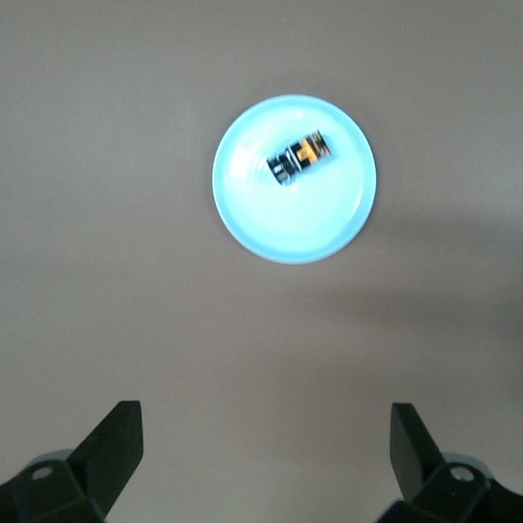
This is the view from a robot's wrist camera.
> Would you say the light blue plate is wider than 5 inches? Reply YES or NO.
YES
